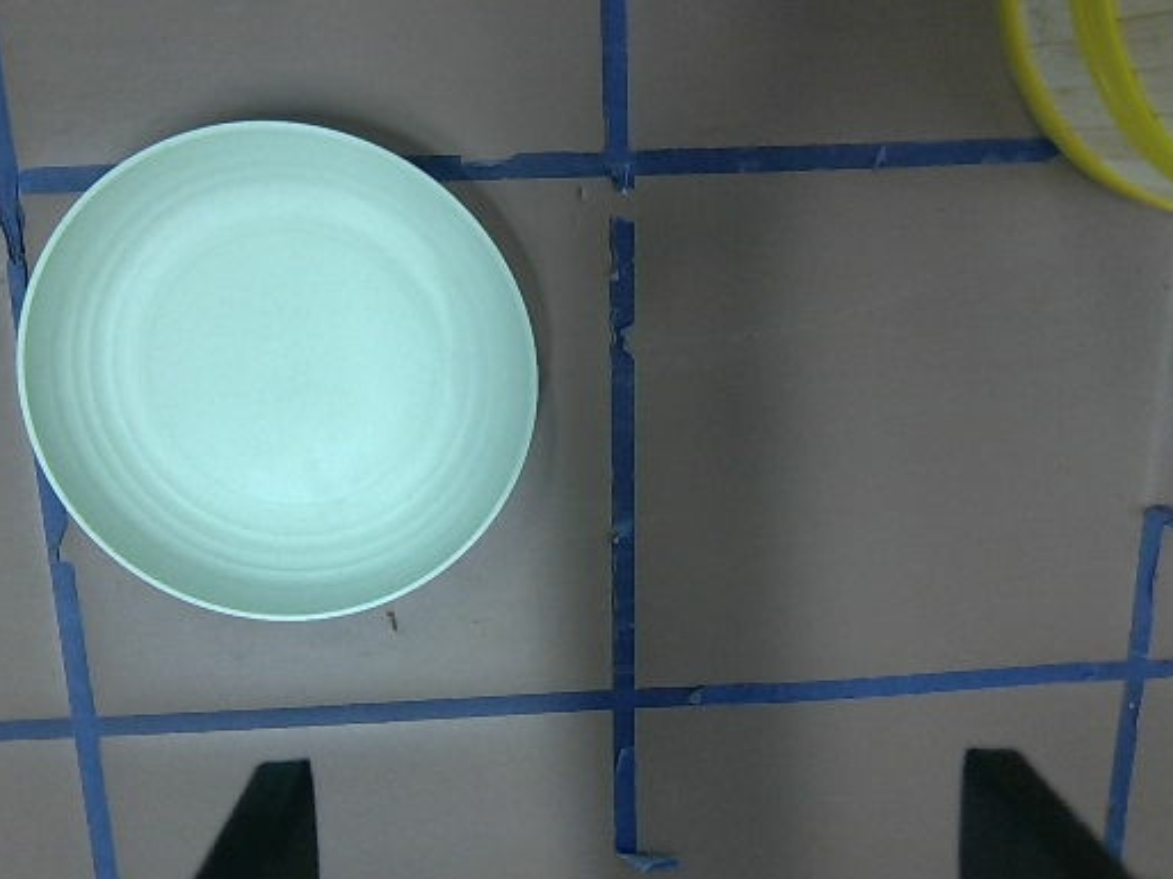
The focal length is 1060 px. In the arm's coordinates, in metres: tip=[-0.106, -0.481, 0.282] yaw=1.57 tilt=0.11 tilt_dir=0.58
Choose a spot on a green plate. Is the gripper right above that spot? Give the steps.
Green plate: pixel (279, 371)
Where the gripper would land: (540, 401)
Gap right in the image: about -0.107 m
Gap up in the image: about 0.017 m
Image right, in the arm's axes = (cos(yaw), sin(yaw)) = (cos(1.57), sin(1.57)) = (0.001, 1.000)
Image up, in the arm's axes = (-sin(yaw), cos(yaw)) = (-1.000, 0.001)
Move = gap right * image right + gap up * image up = -0.107 * (0.001, 1.000) + 0.017 * (-1.000, 0.001) = (-0.017, -0.107) m
New position = tip + move = (-0.106, -0.481) + (-0.017, -0.107) = (-0.123, -0.588) m
Distance to move = sqrt((-0.017)^2 + (-0.107)^2) = 0.108 m
Lined up (within 0.02 m)? 0.108 >= 0.02, so no
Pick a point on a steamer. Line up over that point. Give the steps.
Steamer: pixel (1139, 37)
Where the gripper would land: (540, 401)
Gap right in the image: about 0.190 m
Gap up in the image: about 0.131 m
Image right, in the arm's axes = (cos(yaw), sin(yaw)) = (cos(1.57), sin(1.57)) = (0.001, 1.000)
Image up, in the arm's axes = (-sin(yaw), cos(yaw)) = (-1.000, 0.001)
Move = gap right * image right + gap up * image up = 0.190 * (0.001, 1.000) + 0.131 * (-1.000, 0.001) = (-0.131, 0.190) m
New position = tip + move = (-0.106, -0.481) + (-0.131, 0.190) = (-0.237, -0.291) m
Distance to move = sqrt((-0.131)^2 + 0.190^2) = 0.231 m
Lined up before moving (within 0.02 m)? 0.231 >= 0.02, so no
